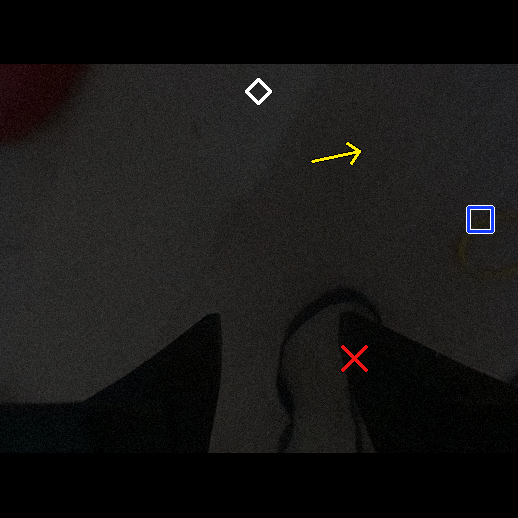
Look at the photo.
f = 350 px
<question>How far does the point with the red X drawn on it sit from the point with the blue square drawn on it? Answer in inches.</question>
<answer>approx. 4 inches</answer>
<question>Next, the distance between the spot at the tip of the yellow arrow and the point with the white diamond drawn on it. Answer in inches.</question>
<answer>approx. 2 inches</answer>
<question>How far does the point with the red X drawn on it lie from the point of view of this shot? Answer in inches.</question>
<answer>approx. 4 inches</answer>
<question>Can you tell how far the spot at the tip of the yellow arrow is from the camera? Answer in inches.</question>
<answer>approx. 6 inches</answer>
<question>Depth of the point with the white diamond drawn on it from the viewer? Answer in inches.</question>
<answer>approx. 6 inches</answer>
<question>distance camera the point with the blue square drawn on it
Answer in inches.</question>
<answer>approx. 6 inches</answer>
